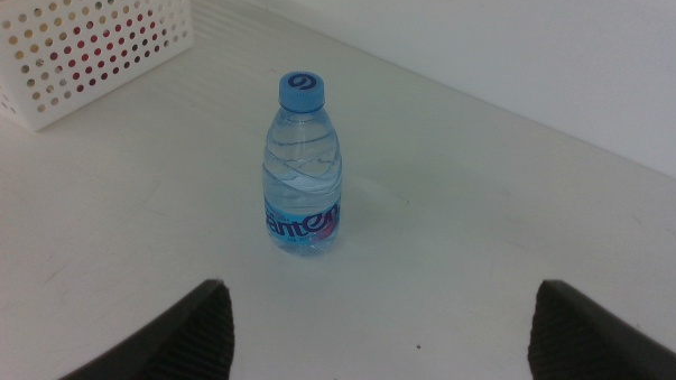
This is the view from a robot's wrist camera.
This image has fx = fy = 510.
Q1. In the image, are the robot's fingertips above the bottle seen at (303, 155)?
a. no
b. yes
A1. a. no

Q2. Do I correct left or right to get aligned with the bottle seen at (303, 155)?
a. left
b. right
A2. a. left

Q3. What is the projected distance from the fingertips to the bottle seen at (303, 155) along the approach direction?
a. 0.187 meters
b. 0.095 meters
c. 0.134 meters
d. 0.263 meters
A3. d. 0.263 meters

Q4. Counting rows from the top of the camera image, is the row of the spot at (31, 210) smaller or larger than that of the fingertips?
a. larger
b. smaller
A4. b. smaller

